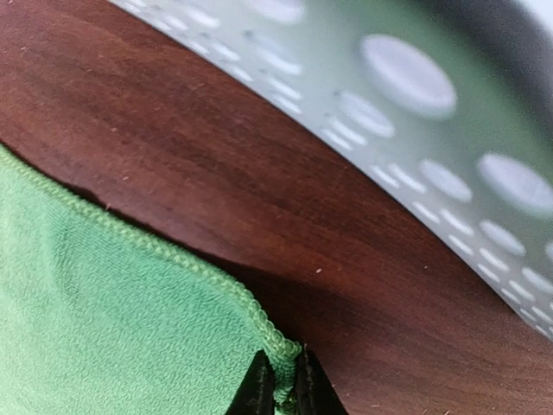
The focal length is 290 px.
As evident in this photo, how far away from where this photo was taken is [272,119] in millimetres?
91

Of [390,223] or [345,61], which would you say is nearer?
[345,61]

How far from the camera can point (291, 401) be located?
82 mm

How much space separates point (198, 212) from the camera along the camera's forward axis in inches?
3.67

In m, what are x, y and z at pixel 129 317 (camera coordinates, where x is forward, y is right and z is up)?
(0.094, -0.057, -0.042)

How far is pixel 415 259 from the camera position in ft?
0.305

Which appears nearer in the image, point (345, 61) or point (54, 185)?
point (345, 61)

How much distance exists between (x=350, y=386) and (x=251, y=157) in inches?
3.63

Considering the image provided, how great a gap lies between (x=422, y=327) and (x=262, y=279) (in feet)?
0.205

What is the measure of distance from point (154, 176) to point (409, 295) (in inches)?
3.84

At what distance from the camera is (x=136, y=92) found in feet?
0.299

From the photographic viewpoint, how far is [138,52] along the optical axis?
0.296ft

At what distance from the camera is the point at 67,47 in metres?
0.090

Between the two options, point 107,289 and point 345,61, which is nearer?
point 345,61

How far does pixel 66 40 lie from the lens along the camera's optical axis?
0.295 feet

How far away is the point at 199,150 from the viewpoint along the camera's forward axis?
0.092m

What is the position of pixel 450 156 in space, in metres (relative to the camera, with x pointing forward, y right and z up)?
(0.030, 0.020, 0.006)

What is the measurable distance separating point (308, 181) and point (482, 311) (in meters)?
0.089

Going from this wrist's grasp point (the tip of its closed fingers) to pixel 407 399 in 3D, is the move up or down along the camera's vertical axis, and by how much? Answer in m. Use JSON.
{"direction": "down", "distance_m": 0.027}

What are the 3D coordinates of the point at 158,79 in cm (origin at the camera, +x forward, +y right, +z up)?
(9.1, -4.3, 4.4)

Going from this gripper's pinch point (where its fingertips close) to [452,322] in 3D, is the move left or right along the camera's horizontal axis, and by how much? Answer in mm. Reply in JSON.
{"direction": "right", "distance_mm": 65}

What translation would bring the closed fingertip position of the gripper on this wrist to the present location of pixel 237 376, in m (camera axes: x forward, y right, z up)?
(0.002, -0.018, -0.008)

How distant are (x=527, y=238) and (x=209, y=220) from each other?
0.279 feet

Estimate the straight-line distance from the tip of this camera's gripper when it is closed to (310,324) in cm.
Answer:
1.6

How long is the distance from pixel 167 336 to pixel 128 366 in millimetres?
26
